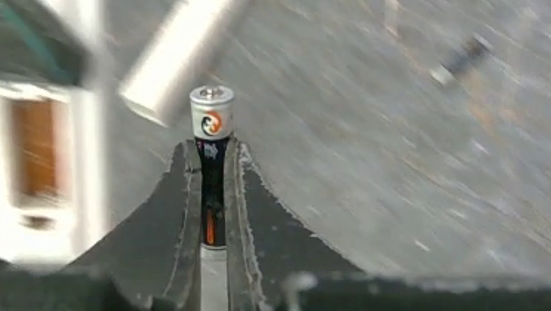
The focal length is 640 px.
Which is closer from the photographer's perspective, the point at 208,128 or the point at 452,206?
the point at 208,128

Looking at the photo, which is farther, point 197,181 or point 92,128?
point 92,128

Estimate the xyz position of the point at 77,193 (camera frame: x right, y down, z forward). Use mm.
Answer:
(-76, 14, 244)

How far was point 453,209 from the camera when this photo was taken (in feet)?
1.236

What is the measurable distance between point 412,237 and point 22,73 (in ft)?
0.787

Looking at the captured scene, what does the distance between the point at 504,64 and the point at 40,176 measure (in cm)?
29.3

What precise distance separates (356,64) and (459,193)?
0.108m

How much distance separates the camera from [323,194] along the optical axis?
0.395 meters

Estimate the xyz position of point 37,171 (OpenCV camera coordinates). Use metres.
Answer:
(-0.092, 0.006, 0.243)

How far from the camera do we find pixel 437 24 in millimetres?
428

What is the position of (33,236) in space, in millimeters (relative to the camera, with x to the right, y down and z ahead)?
(-95, 32, 249)

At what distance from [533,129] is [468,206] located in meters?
0.062

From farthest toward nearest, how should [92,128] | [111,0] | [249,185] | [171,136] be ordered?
1. [111,0]
2. [171,136]
3. [92,128]
4. [249,185]

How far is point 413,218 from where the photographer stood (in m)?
0.379

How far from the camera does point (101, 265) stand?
79 mm

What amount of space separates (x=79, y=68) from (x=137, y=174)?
0.213 metres

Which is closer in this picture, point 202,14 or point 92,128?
point 92,128

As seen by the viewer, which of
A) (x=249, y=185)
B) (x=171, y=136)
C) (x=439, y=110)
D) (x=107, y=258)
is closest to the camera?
(x=107, y=258)

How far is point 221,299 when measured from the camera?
0.109 meters

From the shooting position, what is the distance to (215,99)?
140 mm

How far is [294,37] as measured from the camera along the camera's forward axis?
0.446 m

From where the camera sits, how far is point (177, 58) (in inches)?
16.83

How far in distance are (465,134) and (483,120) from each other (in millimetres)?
14
